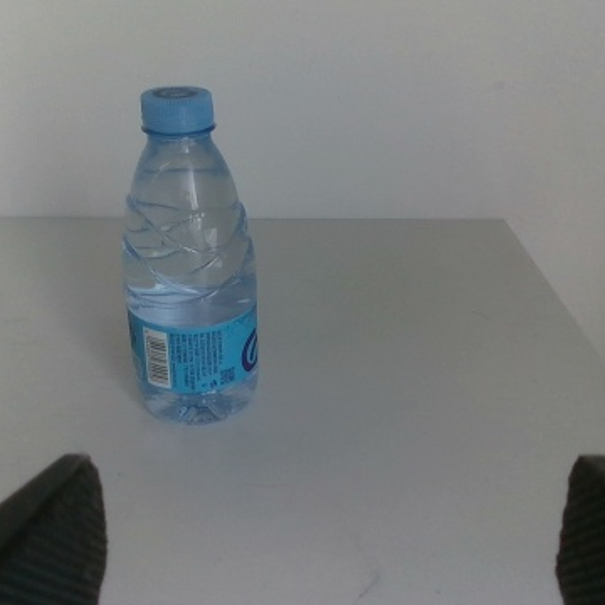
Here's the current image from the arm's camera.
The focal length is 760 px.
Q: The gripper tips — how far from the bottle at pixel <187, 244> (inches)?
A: Roughly 9.7 inches.
